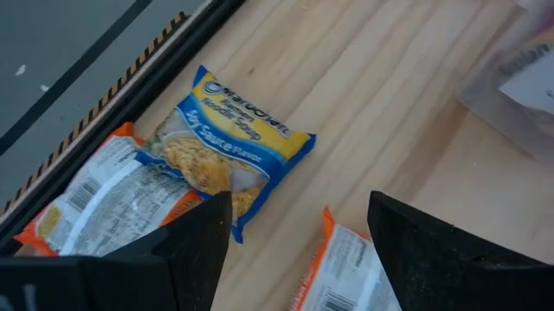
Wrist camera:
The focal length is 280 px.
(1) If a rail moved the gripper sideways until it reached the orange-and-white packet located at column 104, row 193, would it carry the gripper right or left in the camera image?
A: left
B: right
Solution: A: left
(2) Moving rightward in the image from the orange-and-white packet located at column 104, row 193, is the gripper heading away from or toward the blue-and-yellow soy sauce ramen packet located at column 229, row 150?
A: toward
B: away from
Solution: A: toward
